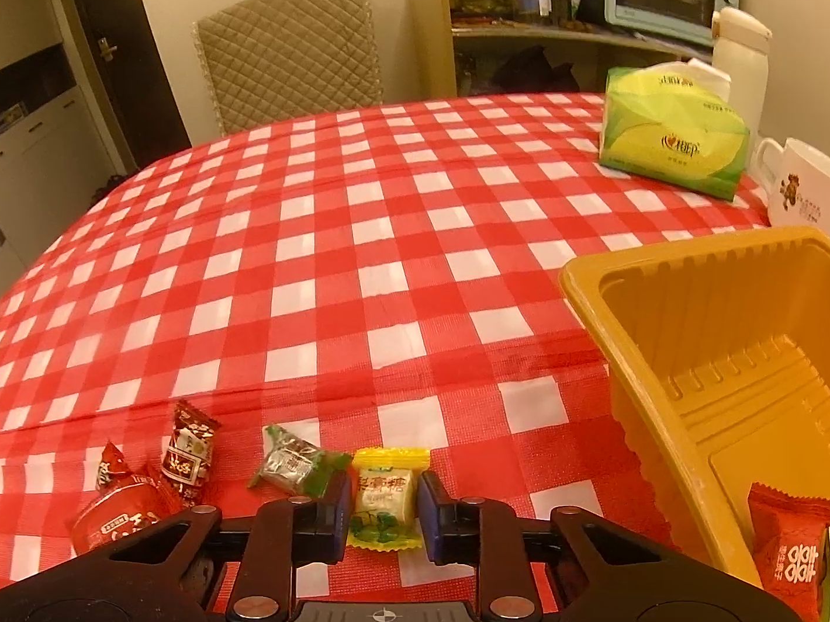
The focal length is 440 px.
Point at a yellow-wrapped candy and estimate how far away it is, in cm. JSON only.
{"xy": [386, 499], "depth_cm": 13.7}
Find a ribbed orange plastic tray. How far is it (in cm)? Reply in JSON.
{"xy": [595, 291], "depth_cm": 13.9}
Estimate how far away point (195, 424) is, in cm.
18.2
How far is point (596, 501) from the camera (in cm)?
15.7
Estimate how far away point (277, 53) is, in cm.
82.2
